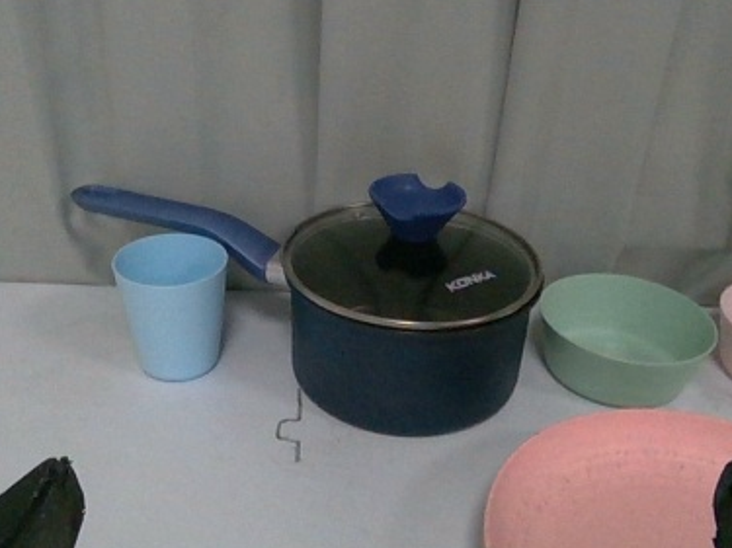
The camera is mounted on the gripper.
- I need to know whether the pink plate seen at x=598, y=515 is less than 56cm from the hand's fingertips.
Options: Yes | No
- Yes
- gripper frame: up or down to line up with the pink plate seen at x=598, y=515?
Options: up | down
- down
